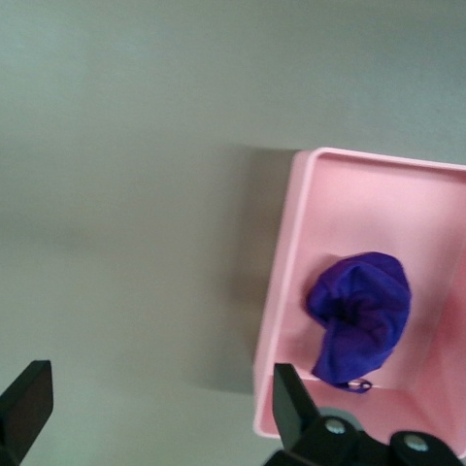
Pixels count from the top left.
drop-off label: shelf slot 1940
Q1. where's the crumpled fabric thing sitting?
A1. it's inside the bin on the right side of the photo.

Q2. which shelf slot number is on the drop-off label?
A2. the label says shelf slot 1940.

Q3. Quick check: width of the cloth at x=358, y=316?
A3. 0.104 m.

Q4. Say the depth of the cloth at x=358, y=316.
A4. 0.434 m.

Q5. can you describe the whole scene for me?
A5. a pink plastic bin sits on a smooth grey-green surface, partly cut off at the right, with a scrunched purple cloth item inside. two black gripper fingers poke in along the bottom, one at the left and one over the near edge of the bin. the rest of the surface is empty apart from soft shadows.

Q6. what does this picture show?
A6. it shows a pink bin with a bunched-up purple cloth in it, on a plain greyish surface with black gripper fingers at the bottom edge.

